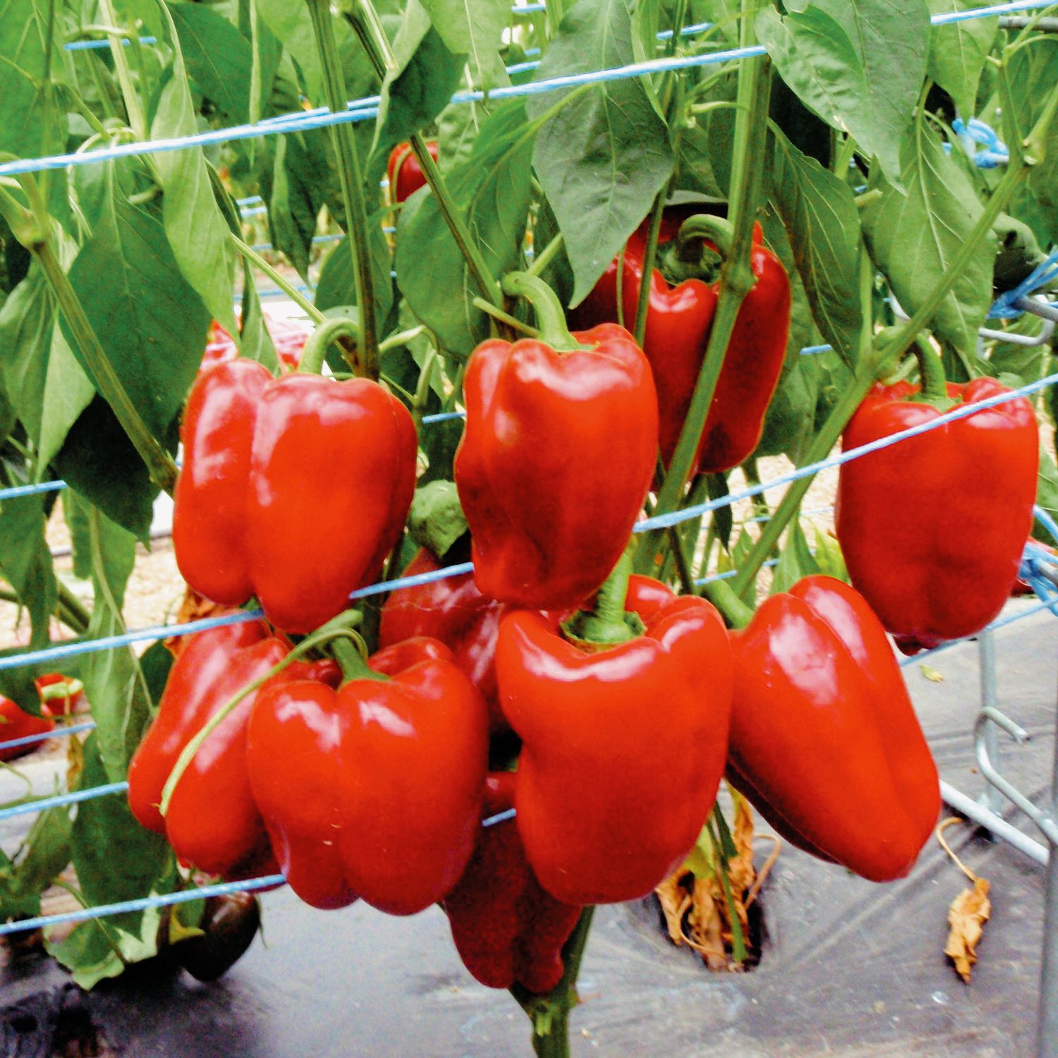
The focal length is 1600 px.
**Question:** In the real world, how wide is the red bell pepper at [554, 455]? (in cm)
**Answer:** 7.4 centimeters

**Question:** I need the width of the green stem at [106, 372]. (in cm)
**Answer:** 0.9 centimeters

**Question:** Can you tell how far the green stem at [106, 372] is from the camera? (in cm)
**Answer:** 63.5 centimeters

